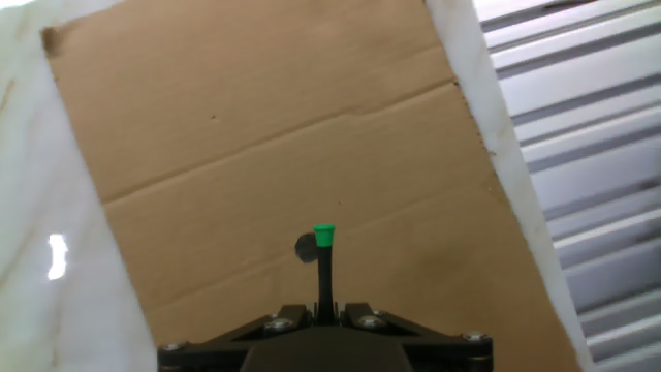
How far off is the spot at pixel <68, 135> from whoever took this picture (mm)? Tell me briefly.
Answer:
The spot at pixel <68, 135> is at a depth of 360mm.
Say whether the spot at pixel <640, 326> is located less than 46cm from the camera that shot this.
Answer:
yes
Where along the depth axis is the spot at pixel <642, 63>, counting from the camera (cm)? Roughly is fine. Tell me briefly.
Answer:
The spot at pixel <642, 63> is at a depth of 37cm.
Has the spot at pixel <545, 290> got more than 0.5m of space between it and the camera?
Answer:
no
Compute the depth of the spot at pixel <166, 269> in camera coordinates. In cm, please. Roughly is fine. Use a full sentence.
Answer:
From the lens, the spot at pixel <166, 269> is about 35cm away.
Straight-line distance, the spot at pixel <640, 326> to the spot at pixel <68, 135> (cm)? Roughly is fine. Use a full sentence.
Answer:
The spot at pixel <68, 135> lies at a distance from the spot at pixel <640, 326> of about 47cm.
